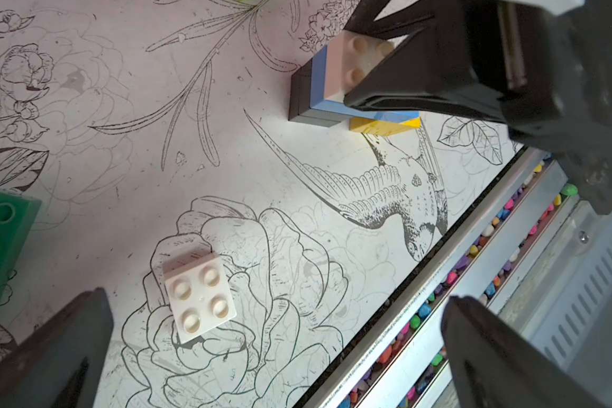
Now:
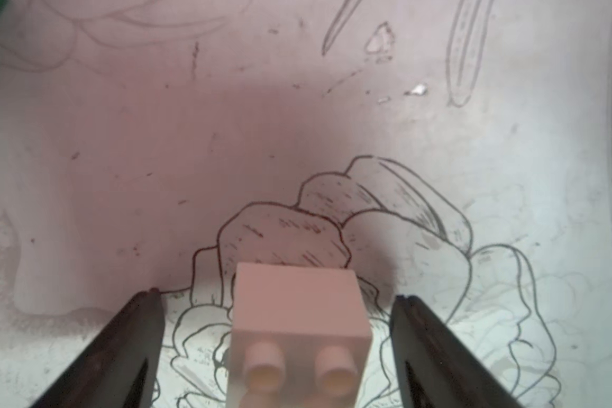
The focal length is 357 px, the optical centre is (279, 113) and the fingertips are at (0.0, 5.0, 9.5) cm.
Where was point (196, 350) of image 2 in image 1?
[161, 342]
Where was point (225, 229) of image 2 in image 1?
[152, 260]
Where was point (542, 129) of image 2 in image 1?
[250, 160]
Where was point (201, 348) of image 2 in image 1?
[164, 339]
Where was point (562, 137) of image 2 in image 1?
[259, 159]
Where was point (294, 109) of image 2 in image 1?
[160, 194]
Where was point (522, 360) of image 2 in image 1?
[313, 259]
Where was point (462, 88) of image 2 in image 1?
[215, 159]
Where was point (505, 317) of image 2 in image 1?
[291, 241]
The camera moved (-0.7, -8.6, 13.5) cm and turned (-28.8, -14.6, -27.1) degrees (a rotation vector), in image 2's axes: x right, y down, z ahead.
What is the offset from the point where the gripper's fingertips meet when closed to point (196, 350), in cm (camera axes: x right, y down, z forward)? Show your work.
In image 1: (161, 342)
Lens distortion: small
Corrected for the turn = (161, 342) rotated by (28.8, 14.6, 27.1) degrees = (227, 93)
Disparity in y = 93 − 350 = -257 px
Pixels from centre = 93 − 113 = -20 px
Depth = (focal length × move down − pixels from centre × move ahead) ÷ disparity = (357 × (-8.6) − (-20) × 13.5) ÷ (-257) = (-3070.2 − (-270)) ÷ (-257) = -2800.2 ÷ (-257) = 10.9 cm
Right of the camera ≈ -2.5 cm
Down from the camera ≈ 6.8 cm
From the fingertips = (right, down, depth) − fingertips = (-2.5, 6.8, 10.9) − (0.0, 5.0, 9.5) = (-2.5, 1.8, 1.4) cm
Is that point where the fingertips would close? no
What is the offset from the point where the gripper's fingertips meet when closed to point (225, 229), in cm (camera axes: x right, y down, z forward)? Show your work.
In image 1: (152, 260)
Lens distortion: small
Corrected for the turn = (152, 260) rotated by (28.8, 14.6, 27.1) degrees = (242, 29)
Disparity in y = 29 − 229 = -200 px
Pixels from centre = 29 − 113 = -84 px
Depth = (focal length × move down − pixels from centre × move ahead) ÷ disparity = (357 × (-8.6) − (-84) × 13.5) ÷ (-200) = (-3070.2 − (-1134)) ÷ (-200) = -1936.2 ÷ (-200) = 9.7 cm
Right of the camera ≈ -1.5 cm
Down from the camera ≈ 3.0 cm
From the fingertips = (right, down, depth) − fingertips = (-1.5, 3.0, 9.7) − (0.0, 5.0, 9.5) = (-1.5, -2.0, 0.2) cm
Is that point where the fingertips would close? maybe
